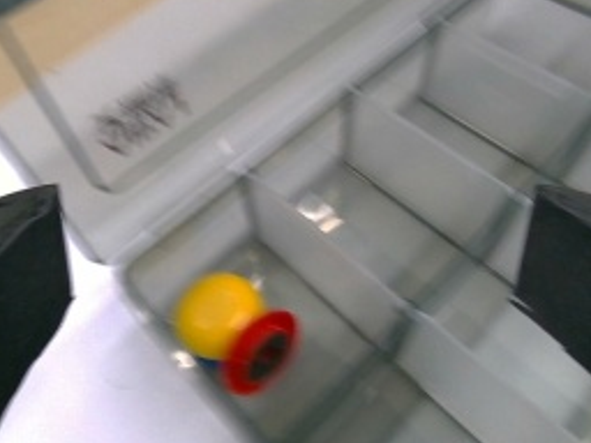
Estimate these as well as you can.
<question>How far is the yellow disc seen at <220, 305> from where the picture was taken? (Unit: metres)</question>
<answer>0.156 metres</answer>
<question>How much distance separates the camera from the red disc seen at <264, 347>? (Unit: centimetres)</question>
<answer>14.4 centimetres</answer>
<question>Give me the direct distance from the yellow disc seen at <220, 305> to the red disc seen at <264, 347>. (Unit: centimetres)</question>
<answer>2.0 centimetres</answer>
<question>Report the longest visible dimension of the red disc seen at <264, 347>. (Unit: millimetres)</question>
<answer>27 millimetres</answer>
